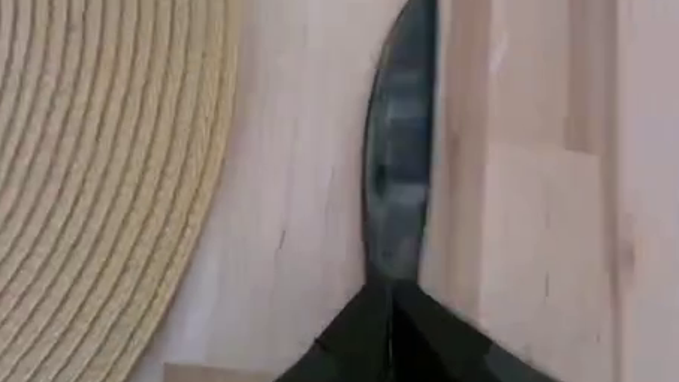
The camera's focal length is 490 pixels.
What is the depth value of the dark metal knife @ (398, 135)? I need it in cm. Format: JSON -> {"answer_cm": 13.2}
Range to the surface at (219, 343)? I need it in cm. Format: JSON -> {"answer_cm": 12.6}
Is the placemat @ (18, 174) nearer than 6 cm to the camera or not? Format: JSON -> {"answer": false}
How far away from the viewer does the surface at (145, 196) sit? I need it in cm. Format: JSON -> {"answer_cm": 13.2}
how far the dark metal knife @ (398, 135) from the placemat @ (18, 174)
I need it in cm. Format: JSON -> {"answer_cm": 10.2}
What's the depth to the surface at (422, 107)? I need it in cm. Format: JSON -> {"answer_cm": 13.5}
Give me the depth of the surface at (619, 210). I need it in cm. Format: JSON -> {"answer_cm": 14.5}
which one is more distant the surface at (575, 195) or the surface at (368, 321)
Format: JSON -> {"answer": "surface at (575, 195)"}
